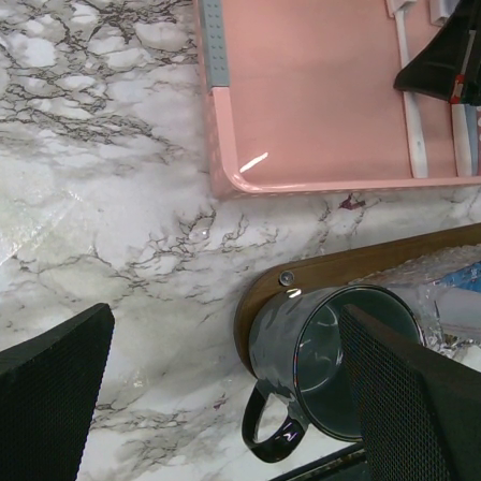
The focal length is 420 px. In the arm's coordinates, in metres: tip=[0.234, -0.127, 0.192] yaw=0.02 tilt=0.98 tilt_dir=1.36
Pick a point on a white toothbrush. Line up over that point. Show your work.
White toothbrush: at (410, 110)
Spot straight below the gripper: (157, 301)
Error right in the image ≈ 0.230 m
Error up in the image ≈ 0.177 m
Image right, in the arm's axes = (cos(yaw), sin(yaw)) = (cos(0.02), sin(0.02)) = (1.000, 0.020)
Image up, in the arm's axes = (-sin(yaw), cos(yaw)) = (-0.020, 1.000)
Move = error right × image right + error up × image up = 0.230 × (1.000, 0.020) + 0.177 × (-0.020, 1.000) = (0.226, 0.182) m
Target = tip + move = (0.234, -0.127) + (0.226, 0.182) = (0.460, 0.055) m
Length of the move = √(0.226² + 0.182²) = 0.290 m
Lined up before moving (within 0.02 m)? 0.290 ≥ 0.02, so no
